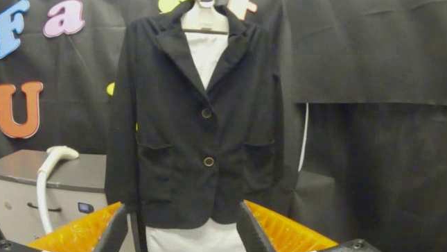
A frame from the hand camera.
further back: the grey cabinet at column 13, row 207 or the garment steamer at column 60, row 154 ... the garment steamer
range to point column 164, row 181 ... 47 centimeters
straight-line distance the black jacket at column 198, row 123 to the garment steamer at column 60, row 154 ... 46 centimeters
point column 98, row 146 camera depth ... 86 centimeters
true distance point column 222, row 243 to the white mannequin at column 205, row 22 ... 70 centimeters
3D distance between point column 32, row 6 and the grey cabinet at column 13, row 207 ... 106 centimeters
